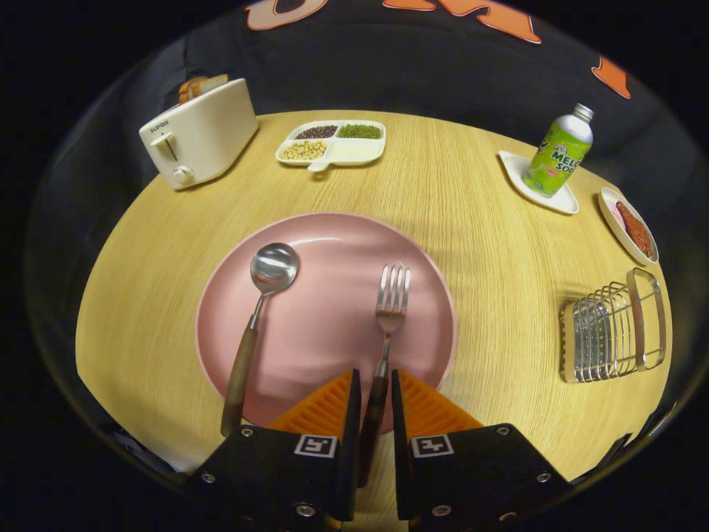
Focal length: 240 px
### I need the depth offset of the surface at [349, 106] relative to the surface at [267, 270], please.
0.319 metres

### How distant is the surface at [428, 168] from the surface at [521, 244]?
0.174 metres

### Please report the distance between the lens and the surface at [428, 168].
0.306 metres

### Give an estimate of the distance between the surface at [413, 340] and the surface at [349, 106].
0.668 metres

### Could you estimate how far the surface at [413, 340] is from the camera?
0.177 metres

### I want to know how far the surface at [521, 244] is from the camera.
0.231 metres

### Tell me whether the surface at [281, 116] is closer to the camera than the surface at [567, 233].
no

